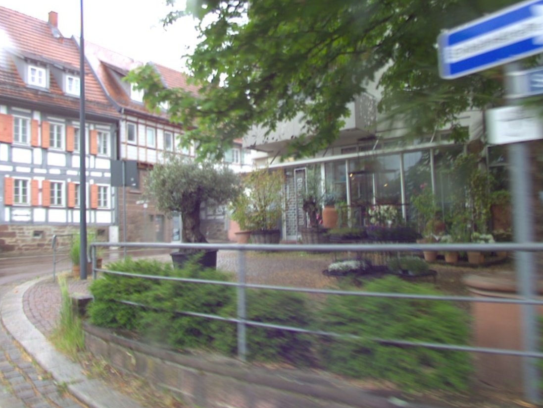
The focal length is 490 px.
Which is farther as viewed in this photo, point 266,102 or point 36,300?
point 36,300

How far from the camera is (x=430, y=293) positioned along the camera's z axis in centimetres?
714

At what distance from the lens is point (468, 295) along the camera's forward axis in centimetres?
694

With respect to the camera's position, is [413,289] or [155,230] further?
[155,230]

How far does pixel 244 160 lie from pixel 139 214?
10976 mm

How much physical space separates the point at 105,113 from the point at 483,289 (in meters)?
21.9

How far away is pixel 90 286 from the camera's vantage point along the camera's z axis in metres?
9.05

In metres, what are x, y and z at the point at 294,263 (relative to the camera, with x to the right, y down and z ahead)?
(0.49, 1.27, 11.08)

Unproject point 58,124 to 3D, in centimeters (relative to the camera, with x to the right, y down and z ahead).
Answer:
(-1050, -380, 2317)

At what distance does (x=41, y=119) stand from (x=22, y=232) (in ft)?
17.6

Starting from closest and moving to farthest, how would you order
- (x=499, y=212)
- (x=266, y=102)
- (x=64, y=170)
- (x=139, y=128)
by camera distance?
(x=266, y=102), (x=499, y=212), (x=64, y=170), (x=139, y=128)

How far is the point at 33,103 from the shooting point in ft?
70.5

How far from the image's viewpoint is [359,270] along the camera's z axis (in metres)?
7.86

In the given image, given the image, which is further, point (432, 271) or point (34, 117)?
point (34, 117)

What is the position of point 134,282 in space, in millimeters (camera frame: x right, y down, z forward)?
(-2692, 1508, 9437)

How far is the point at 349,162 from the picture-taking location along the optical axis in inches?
592

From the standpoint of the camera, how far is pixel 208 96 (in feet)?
17.2

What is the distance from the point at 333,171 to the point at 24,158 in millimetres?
14435

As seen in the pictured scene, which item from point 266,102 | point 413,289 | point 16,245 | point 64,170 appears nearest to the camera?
point 266,102

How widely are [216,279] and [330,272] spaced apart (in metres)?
2.05

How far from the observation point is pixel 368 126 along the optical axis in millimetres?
14698

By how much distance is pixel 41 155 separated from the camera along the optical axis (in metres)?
22.3

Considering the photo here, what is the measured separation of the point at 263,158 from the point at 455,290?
31.2 metres
